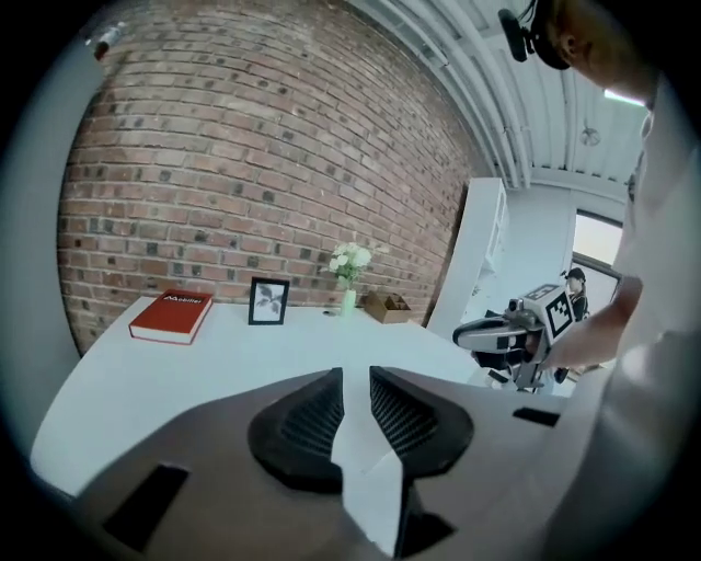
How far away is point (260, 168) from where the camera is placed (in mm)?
449

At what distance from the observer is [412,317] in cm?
126.5

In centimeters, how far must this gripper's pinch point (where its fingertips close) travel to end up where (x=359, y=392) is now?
29.9

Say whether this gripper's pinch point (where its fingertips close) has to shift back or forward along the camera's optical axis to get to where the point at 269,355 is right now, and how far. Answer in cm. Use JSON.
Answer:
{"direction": "forward", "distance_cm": 25.3}

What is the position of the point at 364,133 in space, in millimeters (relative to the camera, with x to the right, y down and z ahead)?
(45, -678, 593)

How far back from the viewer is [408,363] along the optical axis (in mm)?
493

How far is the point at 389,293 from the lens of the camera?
3.149 feet

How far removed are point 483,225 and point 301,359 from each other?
1436 mm

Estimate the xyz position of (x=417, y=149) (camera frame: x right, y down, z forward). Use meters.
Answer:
(0.377, -0.792, 0.785)

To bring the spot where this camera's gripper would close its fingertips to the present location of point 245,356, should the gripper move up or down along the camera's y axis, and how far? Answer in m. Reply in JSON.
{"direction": "down", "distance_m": 0.121}

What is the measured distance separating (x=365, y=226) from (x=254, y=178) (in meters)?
0.50

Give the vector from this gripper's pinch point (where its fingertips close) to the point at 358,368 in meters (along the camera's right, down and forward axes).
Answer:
(0.004, 0.179, 0.305)

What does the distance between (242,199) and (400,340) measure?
782mm

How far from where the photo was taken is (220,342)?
0.34m

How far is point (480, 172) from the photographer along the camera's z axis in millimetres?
1335

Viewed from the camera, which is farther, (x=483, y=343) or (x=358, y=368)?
(x=358, y=368)

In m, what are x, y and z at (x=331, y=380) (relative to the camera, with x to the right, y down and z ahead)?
(-0.014, 0.060, 0.092)

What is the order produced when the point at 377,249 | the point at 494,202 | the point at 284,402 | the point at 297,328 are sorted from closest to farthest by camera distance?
the point at 284,402 < the point at 297,328 < the point at 377,249 < the point at 494,202

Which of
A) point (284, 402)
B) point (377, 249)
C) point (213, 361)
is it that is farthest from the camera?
point (377, 249)

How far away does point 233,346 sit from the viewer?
342 mm

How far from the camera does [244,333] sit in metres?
0.41

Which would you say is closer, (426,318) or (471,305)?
(426,318)

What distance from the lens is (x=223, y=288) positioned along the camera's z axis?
0.50 m

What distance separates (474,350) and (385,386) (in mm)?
193

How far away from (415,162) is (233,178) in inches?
36.34

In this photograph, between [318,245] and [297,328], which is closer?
[297,328]

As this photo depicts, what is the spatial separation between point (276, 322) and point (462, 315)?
1.24 m
